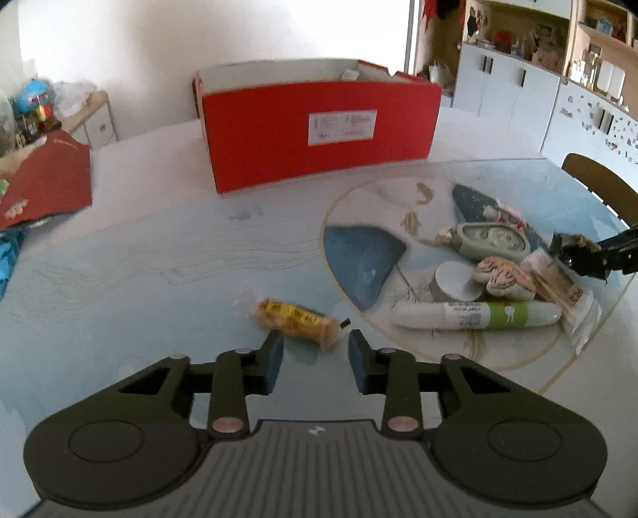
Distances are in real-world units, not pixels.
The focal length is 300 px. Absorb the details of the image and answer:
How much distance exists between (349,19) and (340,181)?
3.585 feet

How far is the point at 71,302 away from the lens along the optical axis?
0.191m

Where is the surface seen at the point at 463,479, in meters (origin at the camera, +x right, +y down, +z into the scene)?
(0.026, 0.038, 0.038)

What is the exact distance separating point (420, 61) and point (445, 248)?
10.345ft

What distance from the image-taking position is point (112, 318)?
184 millimetres

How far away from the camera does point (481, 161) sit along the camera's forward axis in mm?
386

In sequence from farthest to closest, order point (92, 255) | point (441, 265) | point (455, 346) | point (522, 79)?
1. point (522, 79)
2. point (92, 255)
3. point (441, 265)
4. point (455, 346)

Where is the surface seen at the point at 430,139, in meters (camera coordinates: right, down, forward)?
(0.150, -0.166, 0.347)

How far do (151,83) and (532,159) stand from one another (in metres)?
1.196

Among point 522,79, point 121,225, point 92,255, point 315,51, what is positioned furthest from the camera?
point 522,79

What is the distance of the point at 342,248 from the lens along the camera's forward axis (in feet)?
0.785

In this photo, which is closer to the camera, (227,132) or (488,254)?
(488,254)

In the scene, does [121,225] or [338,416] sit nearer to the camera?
[338,416]

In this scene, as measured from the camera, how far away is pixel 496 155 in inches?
16.27

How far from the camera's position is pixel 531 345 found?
0.172m

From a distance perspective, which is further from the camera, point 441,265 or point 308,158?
point 308,158

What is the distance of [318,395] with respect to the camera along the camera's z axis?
155 mm

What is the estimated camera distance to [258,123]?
0.255m

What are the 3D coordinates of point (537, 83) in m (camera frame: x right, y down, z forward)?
(1.541, -1.266, 1.341)

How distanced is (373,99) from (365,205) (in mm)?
118

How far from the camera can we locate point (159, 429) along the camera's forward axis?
0.052m

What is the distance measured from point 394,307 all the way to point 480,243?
0.106m

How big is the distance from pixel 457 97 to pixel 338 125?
257.4 cm
